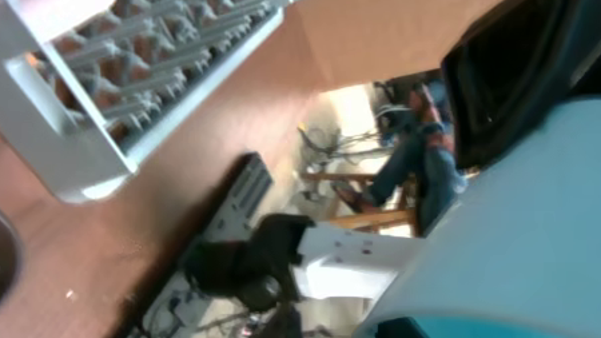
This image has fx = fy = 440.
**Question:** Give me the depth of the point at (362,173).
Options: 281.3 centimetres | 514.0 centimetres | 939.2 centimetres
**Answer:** 281.3 centimetres

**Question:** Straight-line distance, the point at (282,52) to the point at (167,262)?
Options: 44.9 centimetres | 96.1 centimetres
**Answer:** 44.9 centimetres

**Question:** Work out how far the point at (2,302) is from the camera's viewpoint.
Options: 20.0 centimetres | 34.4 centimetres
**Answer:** 34.4 centimetres

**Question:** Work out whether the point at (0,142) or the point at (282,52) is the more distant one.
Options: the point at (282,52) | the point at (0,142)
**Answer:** the point at (282,52)

